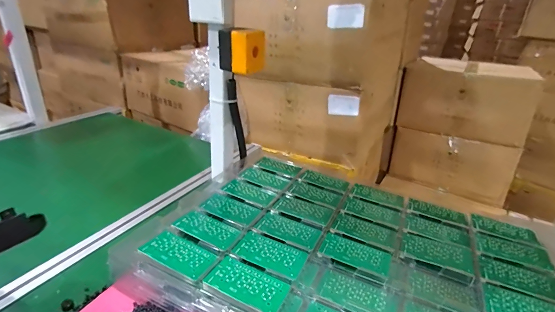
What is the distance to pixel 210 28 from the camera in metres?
0.615

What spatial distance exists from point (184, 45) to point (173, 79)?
0.512 metres

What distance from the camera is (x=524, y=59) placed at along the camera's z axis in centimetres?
180.3

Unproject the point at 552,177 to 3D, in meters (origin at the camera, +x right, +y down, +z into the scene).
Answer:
(1.607, 0.126, 1.870)

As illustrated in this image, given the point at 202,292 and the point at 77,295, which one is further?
the point at 77,295

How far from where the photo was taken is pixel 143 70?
135.1cm

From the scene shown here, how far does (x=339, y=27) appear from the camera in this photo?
3.046ft

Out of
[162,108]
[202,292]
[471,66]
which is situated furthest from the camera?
[471,66]

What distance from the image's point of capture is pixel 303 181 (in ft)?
2.322

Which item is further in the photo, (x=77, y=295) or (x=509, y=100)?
(x=509, y=100)

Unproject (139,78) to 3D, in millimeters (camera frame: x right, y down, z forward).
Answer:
(-592, -336, 1379)

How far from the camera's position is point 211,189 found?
0.658 metres

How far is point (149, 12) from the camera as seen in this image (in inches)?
57.61

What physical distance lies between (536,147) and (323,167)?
5.181 ft

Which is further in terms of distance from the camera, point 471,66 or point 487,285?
point 471,66

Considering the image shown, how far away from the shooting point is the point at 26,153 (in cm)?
88.0

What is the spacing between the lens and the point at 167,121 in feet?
4.594

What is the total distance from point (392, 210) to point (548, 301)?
25.8 centimetres

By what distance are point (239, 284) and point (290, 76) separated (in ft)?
2.650

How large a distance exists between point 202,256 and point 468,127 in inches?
52.92

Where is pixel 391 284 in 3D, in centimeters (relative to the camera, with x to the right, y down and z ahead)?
(16.4, 18.5, 46.1)

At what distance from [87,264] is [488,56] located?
2647 mm

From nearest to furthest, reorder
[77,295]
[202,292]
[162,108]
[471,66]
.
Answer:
[202,292], [77,295], [162,108], [471,66]
